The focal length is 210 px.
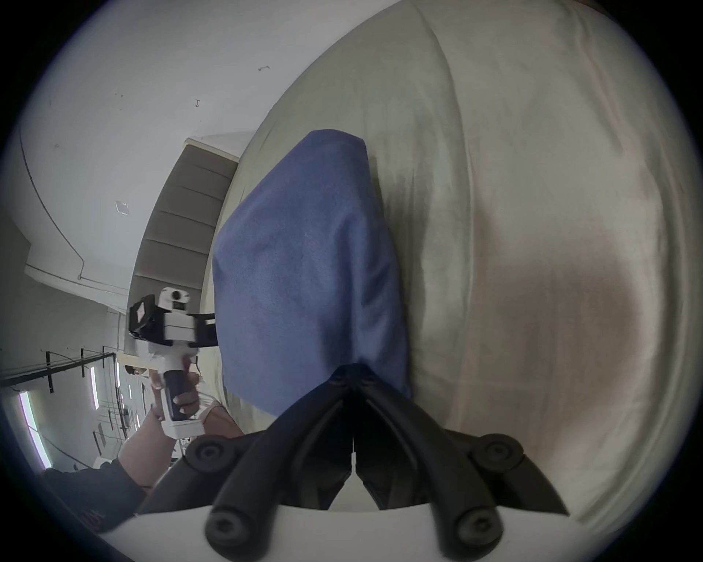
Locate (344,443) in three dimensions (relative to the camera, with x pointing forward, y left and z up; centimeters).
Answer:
(7.4, 0.3, -7.2)

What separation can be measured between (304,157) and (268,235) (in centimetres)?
5.3

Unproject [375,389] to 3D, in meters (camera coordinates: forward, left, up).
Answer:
(0.079, -0.010, -0.045)

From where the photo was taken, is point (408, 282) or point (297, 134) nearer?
point (408, 282)

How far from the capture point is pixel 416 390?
98 millimetres

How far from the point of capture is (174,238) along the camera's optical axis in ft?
2.320

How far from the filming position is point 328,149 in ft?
0.336

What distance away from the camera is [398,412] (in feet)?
0.212

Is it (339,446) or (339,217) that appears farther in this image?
(339,217)

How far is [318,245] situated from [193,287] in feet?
3.086

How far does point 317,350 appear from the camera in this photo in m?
0.104

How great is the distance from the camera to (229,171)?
3.131ft

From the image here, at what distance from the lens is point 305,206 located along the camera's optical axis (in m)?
0.108

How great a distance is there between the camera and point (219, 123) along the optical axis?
76.1 cm

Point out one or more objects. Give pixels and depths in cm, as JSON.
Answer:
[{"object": "shirt", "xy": [308, 265], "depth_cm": 10.8}]

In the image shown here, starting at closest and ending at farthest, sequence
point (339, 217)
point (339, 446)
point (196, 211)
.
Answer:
point (339, 446) < point (339, 217) < point (196, 211)

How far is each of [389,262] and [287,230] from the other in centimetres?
6.1
